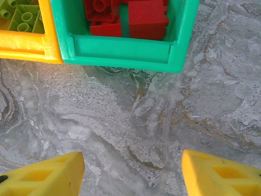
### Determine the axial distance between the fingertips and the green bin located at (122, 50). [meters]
0.086 m in the pointing direction.

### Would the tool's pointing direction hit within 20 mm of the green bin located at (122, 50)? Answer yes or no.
no

